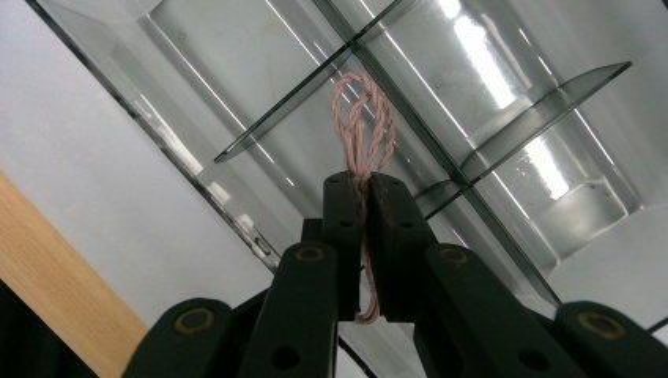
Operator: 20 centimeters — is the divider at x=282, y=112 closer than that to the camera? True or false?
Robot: True
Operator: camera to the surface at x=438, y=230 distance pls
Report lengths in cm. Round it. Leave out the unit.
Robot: 14
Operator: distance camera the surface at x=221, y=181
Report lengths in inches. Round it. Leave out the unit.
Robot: 5
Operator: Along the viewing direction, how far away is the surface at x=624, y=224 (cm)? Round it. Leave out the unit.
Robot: 14
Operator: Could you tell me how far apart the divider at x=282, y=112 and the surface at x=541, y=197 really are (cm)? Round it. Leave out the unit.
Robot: 11
